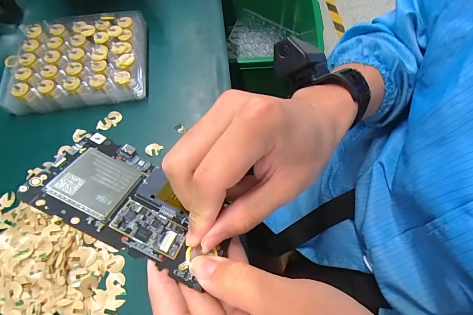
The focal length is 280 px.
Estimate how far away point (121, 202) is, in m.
0.181
